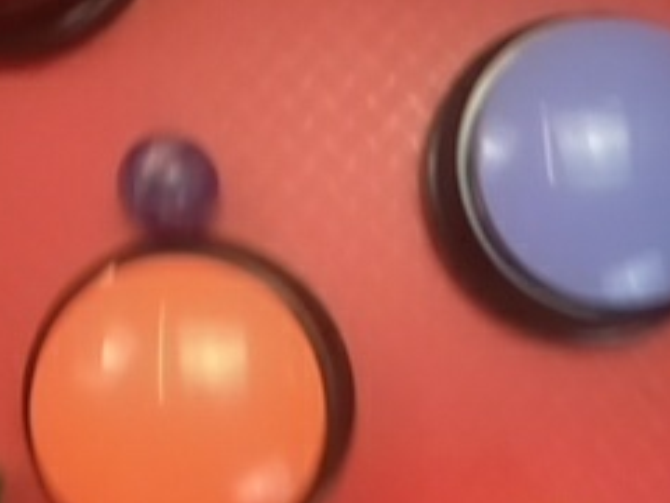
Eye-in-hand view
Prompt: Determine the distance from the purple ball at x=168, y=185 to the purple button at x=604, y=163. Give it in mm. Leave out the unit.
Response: 106

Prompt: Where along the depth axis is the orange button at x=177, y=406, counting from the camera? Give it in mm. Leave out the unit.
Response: 216

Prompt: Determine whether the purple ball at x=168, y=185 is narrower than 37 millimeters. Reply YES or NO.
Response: YES

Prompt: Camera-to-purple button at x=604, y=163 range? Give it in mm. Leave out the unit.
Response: 221

